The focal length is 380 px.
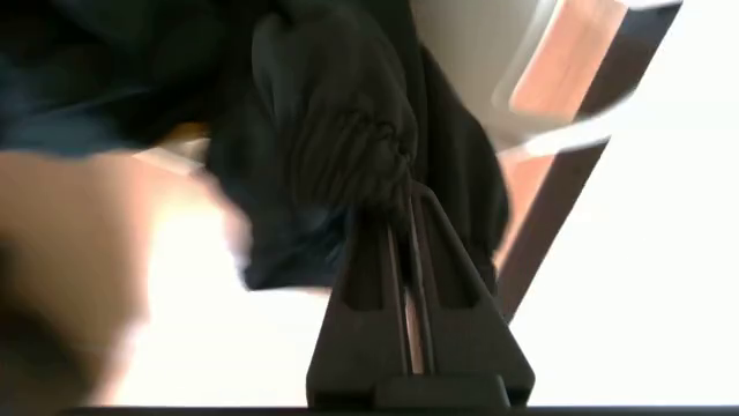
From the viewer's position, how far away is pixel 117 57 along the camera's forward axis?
22.5cm

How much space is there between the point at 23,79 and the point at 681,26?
665mm

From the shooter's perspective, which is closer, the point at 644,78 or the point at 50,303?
the point at 644,78

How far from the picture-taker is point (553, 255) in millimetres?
584

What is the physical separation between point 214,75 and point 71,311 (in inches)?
23.09

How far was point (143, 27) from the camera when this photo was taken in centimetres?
22.6

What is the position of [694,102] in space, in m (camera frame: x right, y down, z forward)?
(0.381, -0.122, 0.436)

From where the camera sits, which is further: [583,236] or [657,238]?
[583,236]

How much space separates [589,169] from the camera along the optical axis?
55.5 cm

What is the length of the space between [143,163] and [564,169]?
0.647 meters

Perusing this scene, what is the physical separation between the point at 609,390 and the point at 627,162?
0.296 meters

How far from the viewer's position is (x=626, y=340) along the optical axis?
0.453 metres

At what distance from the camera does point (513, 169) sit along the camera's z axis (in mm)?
624

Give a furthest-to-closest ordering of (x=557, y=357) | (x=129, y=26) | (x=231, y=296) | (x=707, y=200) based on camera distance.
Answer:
1. (x=231, y=296)
2. (x=557, y=357)
3. (x=707, y=200)
4. (x=129, y=26)

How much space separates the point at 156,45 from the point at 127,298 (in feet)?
1.727

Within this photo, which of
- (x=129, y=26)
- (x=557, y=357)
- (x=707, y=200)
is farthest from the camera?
(x=557, y=357)

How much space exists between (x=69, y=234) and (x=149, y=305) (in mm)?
163

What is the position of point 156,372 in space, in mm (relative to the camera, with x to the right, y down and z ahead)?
(-381, 297, 664)

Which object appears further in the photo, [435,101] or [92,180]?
[92,180]

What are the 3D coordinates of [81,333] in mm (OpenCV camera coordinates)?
(-484, 213, 622)

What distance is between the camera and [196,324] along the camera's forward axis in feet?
2.108

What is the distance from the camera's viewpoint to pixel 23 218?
21.64 inches

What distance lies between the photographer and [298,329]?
672 millimetres
